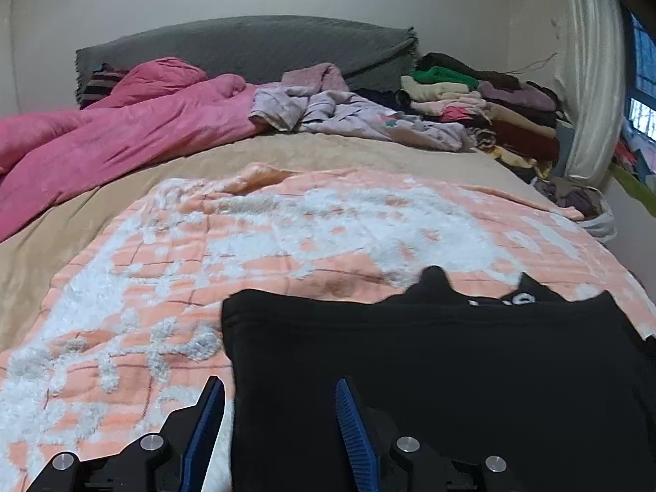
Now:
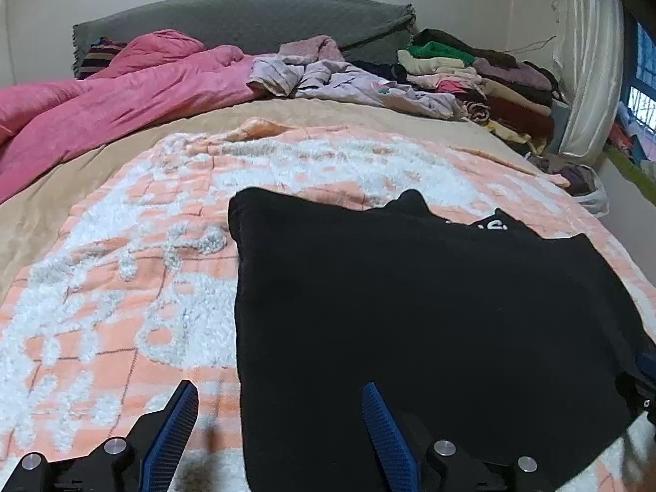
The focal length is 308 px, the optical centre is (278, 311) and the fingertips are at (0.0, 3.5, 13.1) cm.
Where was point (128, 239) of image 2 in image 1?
[111, 332]
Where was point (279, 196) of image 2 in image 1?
[280, 298]
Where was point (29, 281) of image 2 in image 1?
[8, 372]
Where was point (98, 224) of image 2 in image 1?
[81, 301]
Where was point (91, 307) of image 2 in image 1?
[72, 420]
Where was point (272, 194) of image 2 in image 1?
[271, 297]
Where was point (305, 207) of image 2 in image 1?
[310, 310]
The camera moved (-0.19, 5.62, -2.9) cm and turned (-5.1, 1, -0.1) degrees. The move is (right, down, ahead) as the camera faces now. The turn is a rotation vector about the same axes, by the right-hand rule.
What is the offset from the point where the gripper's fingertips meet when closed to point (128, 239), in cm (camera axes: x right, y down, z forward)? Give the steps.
Same point in image 1: (111, 332)
Lens distortion: too large to triangulate
Depth: about 22.1 cm
Right of the camera: about -12.0 cm
Down from the camera: about -5.8 cm
From the fingertips = (right, down, depth) - fingertips = (-12.0, -5.8, 22.1) - (0.0, 3.5, 13.1) = (-12.0, -9.3, 9.0) cm
Between the fingers? no
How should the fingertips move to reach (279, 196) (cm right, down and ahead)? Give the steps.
Same point in image 1: (280, 298)
Lens distortion: too large to triangulate
Depth: about 19.6 cm
Right of the camera: about 0.1 cm
Down from the camera: about -7.7 cm
From the fingertips = (right, down, depth) - fingertips = (0.1, -7.7, 19.6) - (0.0, 3.5, 13.1) = (0.1, -11.2, 6.5) cm
Between the fingers? no
